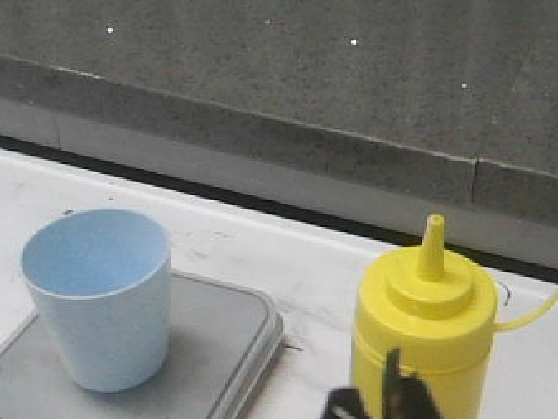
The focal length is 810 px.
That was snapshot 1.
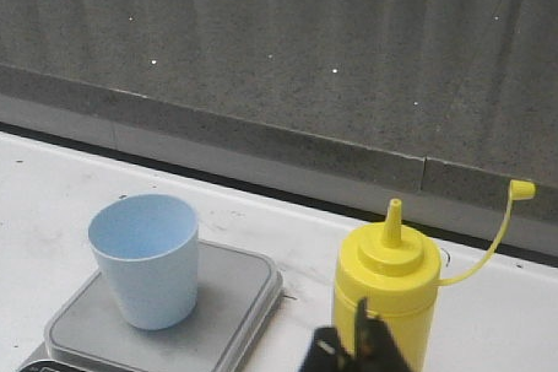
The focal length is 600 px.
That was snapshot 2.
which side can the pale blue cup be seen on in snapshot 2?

Left.

